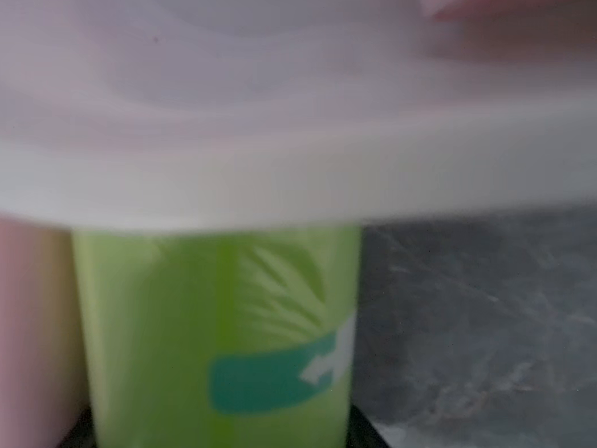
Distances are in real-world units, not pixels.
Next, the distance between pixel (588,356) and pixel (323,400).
about 0.073 metres

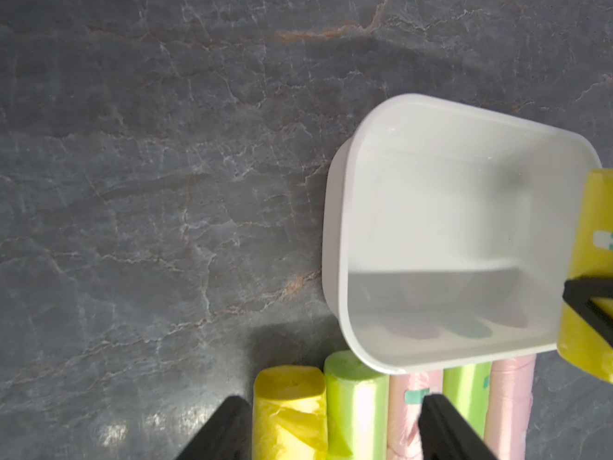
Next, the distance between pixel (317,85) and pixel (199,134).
about 0.091 metres

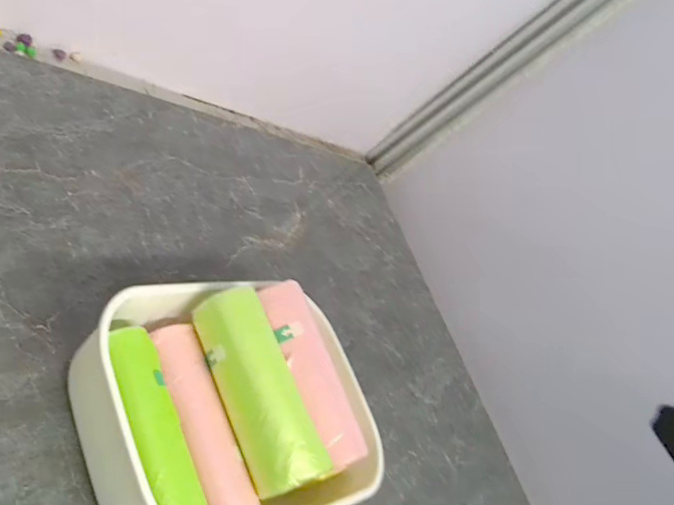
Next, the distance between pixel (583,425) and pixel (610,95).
about 0.351 metres

